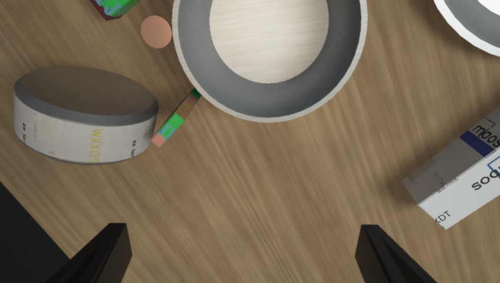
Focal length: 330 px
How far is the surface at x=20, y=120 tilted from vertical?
~56 degrees
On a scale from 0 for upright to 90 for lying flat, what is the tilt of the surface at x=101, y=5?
~90 degrees
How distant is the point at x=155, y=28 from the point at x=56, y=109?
~0.093 m
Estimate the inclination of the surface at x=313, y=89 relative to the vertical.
~11 degrees
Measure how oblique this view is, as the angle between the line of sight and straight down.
~25 degrees
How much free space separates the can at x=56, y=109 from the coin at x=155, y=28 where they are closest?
~0.028 m
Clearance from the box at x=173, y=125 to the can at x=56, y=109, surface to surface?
~0.005 m
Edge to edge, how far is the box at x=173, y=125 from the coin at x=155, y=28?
~0.036 m
